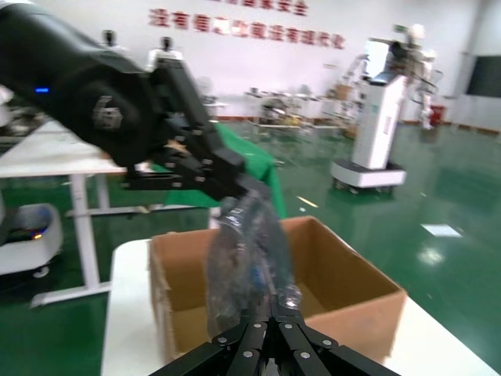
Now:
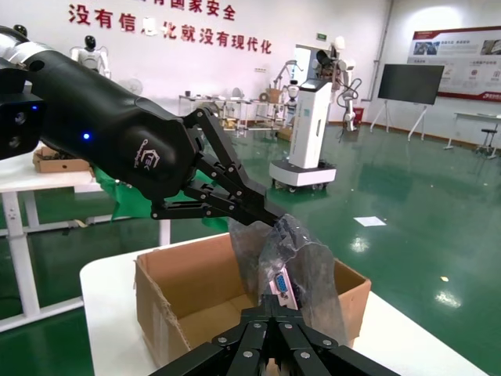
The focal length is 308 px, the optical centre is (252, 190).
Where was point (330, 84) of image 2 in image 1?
[403, 78]
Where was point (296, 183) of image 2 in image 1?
[358, 184]
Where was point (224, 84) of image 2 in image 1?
[292, 81]
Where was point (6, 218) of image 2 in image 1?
[73, 198]
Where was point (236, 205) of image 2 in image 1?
[207, 177]
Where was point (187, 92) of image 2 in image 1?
[253, 88]
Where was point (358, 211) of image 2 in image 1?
[430, 218]
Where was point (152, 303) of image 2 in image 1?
[155, 286]
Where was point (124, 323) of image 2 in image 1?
[143, 304]
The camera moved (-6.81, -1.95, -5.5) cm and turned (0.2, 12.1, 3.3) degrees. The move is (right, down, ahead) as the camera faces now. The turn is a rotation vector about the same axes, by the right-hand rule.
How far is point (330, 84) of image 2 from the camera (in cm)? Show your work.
In image 1: (403, 78)
Lens distortion: small
Without the rotation = (403, 78) rotated by (-0.2, -12.1, -3.3) degrees = (323, 81)
Shift in x = 323 - 330 = -7 px, too small to triangulate
Estimated depth: about 309.5 cm
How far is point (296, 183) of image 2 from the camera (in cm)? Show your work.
In image 1: (358, 184)
Lens distortion: small
Without the rotation = (358, 184) rotated by (-0.2, -12.1, -3.3) degrees = (289, 181)
Shift in x = 289 - 296 = -7 px, too small to triangulate
Estimated depth: about 318.0 cm
